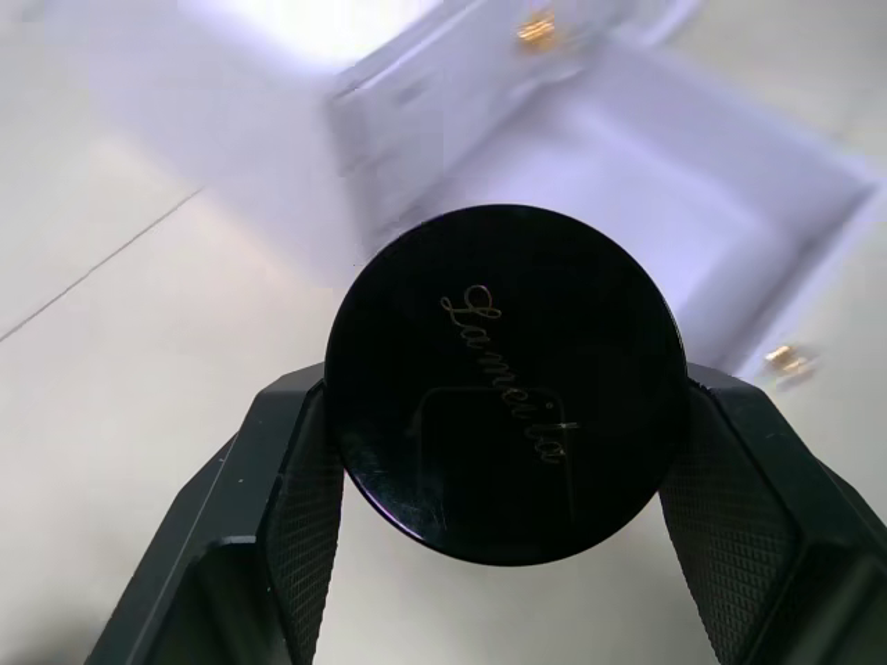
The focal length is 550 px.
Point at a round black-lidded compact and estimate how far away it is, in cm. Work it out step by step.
Location: (506, 377)
Edge pixels: (344, 303), (668, 465)
Size in the image = sqrt((668 - 344)^2 + (465 - 303)^2) = 362 px
Actual size ≈ 5.0 cm
Distance = focal length * actual size / size in the image = 550 * 5.0 / 362 = 7.6 cm
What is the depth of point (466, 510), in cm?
7.7
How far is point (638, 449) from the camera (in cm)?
7.5
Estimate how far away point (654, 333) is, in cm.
7.5
